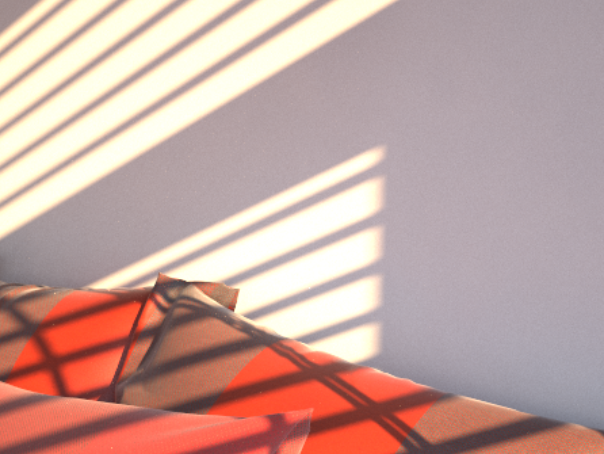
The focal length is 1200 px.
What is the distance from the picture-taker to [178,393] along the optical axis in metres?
1.59

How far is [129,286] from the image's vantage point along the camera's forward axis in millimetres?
2159

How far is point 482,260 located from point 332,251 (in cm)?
26

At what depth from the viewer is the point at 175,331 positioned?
5.62ft

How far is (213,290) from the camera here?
72.4 inches

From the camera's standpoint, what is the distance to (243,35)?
194 cm

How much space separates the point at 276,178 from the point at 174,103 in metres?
0.26

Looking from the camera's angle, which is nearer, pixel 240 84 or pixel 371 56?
pixel 371 56

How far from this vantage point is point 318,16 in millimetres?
1841

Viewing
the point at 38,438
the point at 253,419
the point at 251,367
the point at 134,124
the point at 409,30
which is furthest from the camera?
the point at 134,124

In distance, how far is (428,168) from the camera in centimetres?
173

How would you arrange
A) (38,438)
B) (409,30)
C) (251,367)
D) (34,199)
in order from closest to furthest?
(38,438)
(251,367)
(409,30)
(34,199)

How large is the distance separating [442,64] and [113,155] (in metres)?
0.70

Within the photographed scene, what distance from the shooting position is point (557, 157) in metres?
1.60

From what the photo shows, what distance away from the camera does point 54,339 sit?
1.83 m

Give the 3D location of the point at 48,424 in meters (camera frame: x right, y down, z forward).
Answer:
(-0.31, 0.24, 1.46)

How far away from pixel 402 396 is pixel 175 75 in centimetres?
78

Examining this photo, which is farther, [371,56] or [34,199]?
[34,199]

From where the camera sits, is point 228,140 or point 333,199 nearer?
point 333,199

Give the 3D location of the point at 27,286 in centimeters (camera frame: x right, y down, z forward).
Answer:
(-47, 10, 202)

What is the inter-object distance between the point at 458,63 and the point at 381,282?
33cm

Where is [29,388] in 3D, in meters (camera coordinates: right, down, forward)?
(-0.42, 0.24, 1.79)

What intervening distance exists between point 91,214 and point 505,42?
2.92ft
